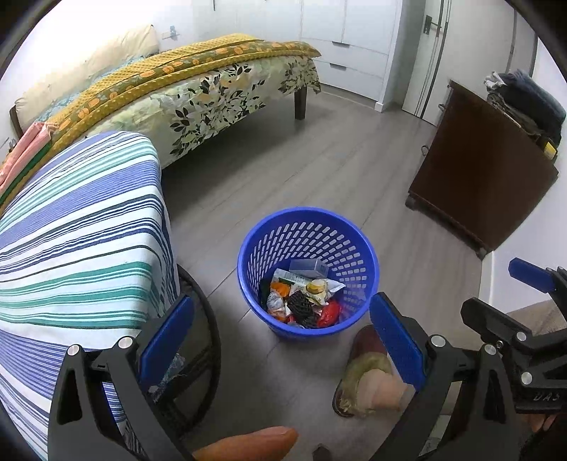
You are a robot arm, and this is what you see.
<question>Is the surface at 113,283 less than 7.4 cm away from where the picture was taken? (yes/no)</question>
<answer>No</answer>
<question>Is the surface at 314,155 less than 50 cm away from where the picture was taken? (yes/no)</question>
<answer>No</answer>
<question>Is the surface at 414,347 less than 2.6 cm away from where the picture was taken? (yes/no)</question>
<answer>No</answer>
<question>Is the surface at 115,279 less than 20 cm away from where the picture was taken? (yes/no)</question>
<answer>Yes</answer>
